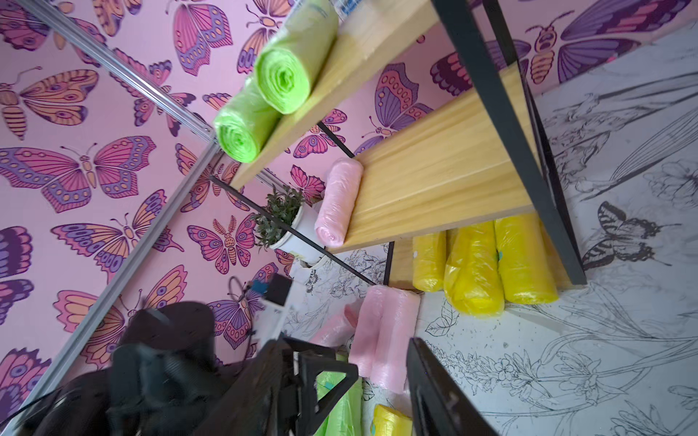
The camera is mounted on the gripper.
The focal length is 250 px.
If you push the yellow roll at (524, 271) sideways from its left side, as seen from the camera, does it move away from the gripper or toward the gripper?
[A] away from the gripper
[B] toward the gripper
A
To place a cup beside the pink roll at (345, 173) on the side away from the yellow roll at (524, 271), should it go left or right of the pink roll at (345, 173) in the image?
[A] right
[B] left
B
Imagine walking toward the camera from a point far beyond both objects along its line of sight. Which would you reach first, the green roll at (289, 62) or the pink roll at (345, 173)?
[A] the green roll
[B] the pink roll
B
